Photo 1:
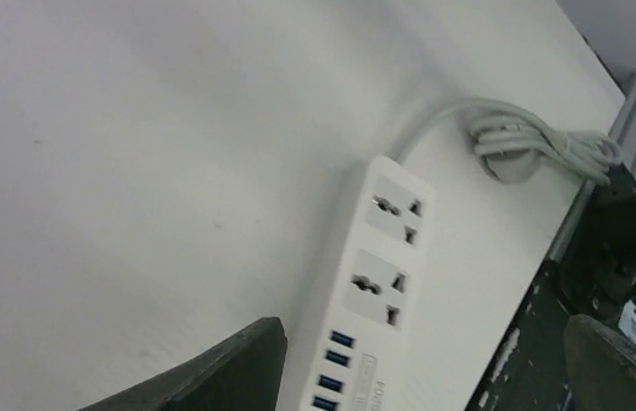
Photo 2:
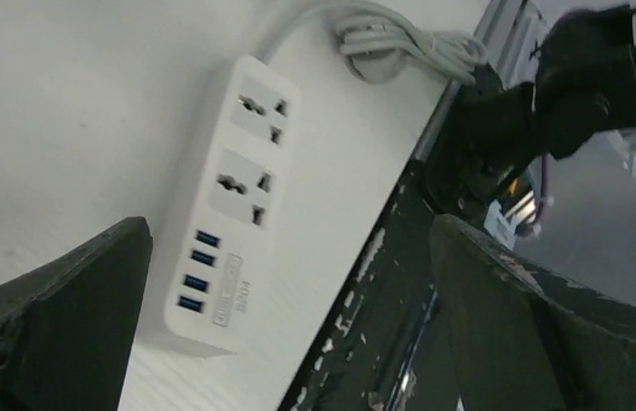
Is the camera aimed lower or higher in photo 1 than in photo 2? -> higher
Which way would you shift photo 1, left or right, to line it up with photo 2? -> left
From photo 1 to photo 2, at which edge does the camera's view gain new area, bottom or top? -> bottom
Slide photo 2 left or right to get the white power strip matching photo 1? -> right
